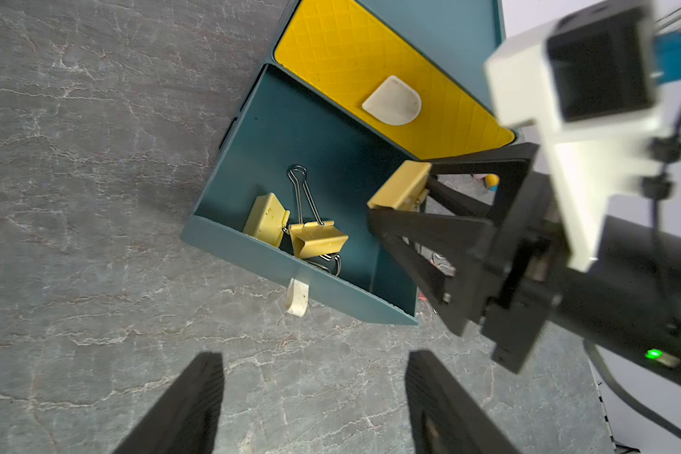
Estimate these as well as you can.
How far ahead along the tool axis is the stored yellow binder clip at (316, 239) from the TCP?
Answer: 174 mm or so.
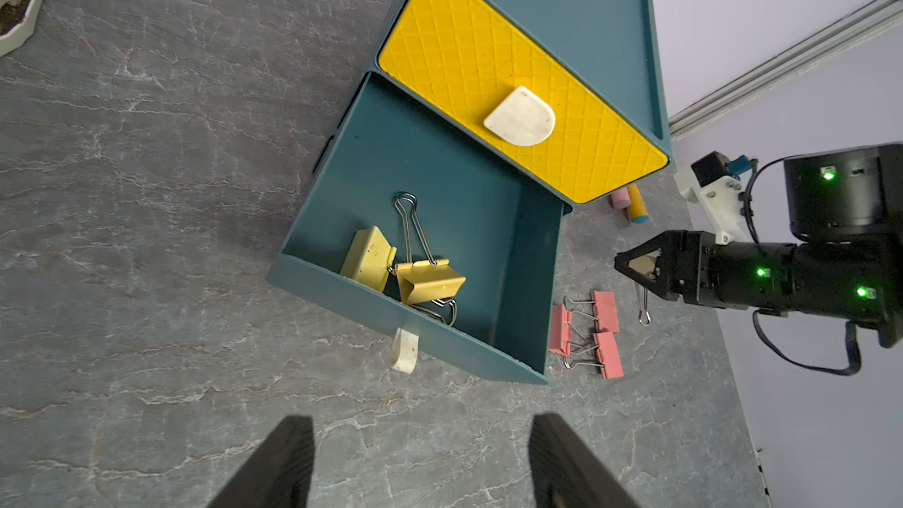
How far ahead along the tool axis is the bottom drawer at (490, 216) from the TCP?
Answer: 244 mm or so.
